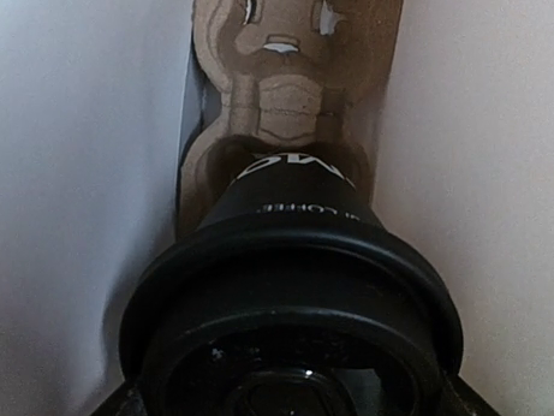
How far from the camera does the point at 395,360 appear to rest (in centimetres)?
7.5

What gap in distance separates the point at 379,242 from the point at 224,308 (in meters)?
0.033

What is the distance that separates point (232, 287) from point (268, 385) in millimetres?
22

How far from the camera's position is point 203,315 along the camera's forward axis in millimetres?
73

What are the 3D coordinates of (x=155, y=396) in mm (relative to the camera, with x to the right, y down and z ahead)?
(-26, 41, 79)

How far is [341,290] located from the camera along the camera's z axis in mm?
75

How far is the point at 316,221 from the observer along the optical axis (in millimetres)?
81

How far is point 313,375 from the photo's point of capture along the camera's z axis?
0.250 feet

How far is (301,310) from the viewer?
7.0cm

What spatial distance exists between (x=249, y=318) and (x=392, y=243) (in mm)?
33

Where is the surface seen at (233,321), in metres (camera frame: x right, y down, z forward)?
(-0.008, 0.020, 0.070)

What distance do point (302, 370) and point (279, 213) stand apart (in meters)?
0.032

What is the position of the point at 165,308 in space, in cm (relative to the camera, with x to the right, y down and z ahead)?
(-2.4, 2.2, 8.5)

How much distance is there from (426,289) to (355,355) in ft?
0.070

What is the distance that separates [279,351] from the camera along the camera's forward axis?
7.5 centimetres

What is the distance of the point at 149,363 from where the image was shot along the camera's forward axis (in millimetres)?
77

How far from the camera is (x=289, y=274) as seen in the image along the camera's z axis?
0.252 feet
